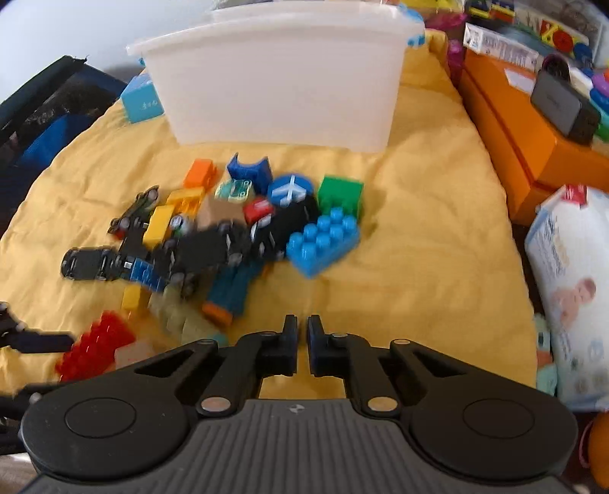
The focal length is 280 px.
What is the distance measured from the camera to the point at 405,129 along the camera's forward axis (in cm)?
26.8

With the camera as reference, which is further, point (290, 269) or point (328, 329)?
point (290, 269)

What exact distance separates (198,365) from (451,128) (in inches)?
13.17

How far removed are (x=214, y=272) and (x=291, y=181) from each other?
101 mm

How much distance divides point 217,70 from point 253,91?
0.038 metres

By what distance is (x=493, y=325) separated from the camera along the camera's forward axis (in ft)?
0.492

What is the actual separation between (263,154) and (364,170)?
97 mm

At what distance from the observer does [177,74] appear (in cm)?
20.3

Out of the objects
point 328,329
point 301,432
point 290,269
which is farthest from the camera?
point 290,269

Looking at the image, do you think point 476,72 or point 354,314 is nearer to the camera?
point 354,314

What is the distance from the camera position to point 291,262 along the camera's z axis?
0.622ft

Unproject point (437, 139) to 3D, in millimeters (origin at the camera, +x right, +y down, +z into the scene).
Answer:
(143, -122, 257)

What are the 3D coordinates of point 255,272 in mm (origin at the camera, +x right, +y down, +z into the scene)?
(-30, 11, 182)

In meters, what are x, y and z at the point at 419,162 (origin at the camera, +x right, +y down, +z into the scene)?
(0.109, -0.086, 0.237)

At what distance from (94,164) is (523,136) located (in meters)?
0.484

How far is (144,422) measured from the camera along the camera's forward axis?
0.046 m

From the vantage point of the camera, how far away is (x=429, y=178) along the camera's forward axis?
0.741 feet

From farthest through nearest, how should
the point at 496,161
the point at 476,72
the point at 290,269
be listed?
the point at 476,72 → the point at 496,161 → the point at 290,269

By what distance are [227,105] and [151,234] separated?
14.1cm

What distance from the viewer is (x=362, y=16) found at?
0.456 ft

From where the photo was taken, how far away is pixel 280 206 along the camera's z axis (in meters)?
0.190

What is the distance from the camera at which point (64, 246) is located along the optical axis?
0.694 feet
